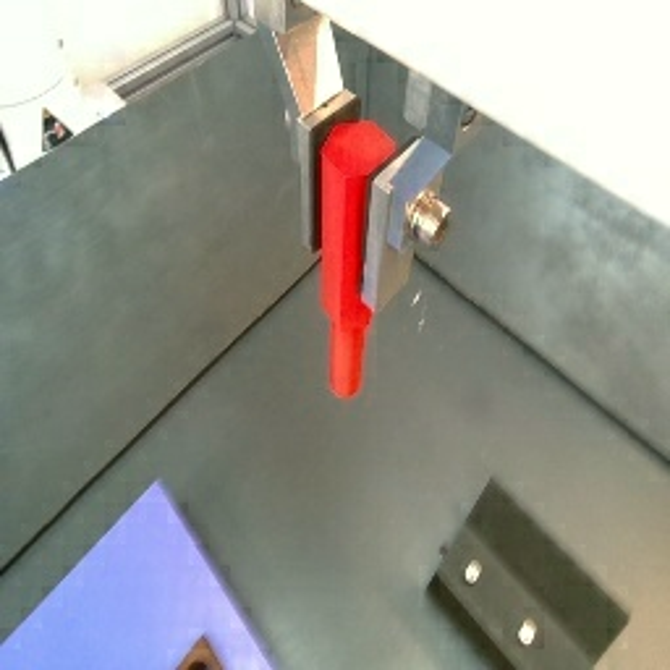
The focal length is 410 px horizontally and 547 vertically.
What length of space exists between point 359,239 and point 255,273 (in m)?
0.34

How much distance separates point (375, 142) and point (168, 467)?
347 mm

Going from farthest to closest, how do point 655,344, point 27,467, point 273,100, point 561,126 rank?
point 273,100
point 655,344
point 27,467
point 561,126

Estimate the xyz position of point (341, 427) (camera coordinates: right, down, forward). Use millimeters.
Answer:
(15, 68, 417)

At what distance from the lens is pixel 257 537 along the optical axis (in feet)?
1.20

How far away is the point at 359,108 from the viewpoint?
140 mm

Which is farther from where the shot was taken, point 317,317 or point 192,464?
point 317,317

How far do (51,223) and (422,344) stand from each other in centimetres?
37.8

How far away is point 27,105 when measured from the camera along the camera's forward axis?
1.423 ft

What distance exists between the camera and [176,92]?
1.381 ft

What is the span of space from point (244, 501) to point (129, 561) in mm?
105

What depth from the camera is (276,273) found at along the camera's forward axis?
0.48 metres

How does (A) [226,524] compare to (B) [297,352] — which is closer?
(A) [226,524]

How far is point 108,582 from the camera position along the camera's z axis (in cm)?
30.1

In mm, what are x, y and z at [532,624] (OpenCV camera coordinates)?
(166, 173, 327)

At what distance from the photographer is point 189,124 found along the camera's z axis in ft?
1.40

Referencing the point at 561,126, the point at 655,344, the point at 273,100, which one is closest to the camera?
the point at 561,126

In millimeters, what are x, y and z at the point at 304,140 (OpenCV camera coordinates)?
(-7, -48, 132)

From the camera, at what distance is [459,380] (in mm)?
440

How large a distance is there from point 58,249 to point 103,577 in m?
0.22

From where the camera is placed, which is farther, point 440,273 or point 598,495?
point 440,273

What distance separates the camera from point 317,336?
1.542 ft

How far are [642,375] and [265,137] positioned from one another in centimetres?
43.7
